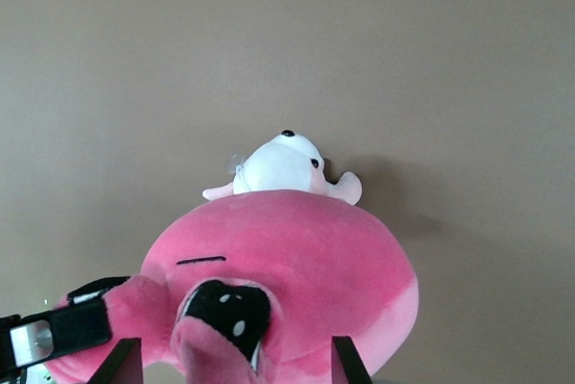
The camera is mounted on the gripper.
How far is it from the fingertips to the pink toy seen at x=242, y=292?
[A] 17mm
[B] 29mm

[B]

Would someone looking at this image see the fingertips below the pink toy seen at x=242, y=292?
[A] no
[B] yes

[B]

